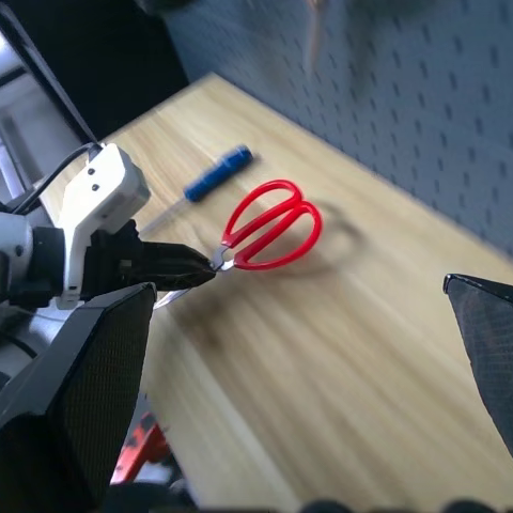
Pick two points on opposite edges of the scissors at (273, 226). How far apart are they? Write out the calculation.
Physical size ≈ 9.3 cm
Edge pixels: (223, 271), (303, 200)
Size in the image = √((303 - 223)² + (271 - 200)²) = 107 px
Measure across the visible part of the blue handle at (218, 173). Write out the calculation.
Physical size ≈ 8.6 cm
Edge pixels: (186, 198), (249, 150)
Size in the image = √((249 - 186)² + (198 - 150)²) = 79 px
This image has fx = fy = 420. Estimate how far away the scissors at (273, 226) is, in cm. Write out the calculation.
Distance = focal length · physical size / size in the image = 420 · 9.3 / 107 = 36.5 cm
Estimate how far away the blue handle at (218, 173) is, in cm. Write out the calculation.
Distance = focal length · physical size / size in the image = 420 · 8.6 / 79 = 45.7 cm
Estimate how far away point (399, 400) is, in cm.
29.0
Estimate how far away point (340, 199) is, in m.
0.402
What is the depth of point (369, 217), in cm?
38.2
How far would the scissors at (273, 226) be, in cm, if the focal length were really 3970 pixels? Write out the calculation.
Distance = focal length · physical size / size in the image = 3970 · 9.3 / 107 = 345.1 cm
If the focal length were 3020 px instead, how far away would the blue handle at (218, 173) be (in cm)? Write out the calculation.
Distance = focal length · physical size / size in the image = 3020 · 8.6 / 79 = 328.8 cm
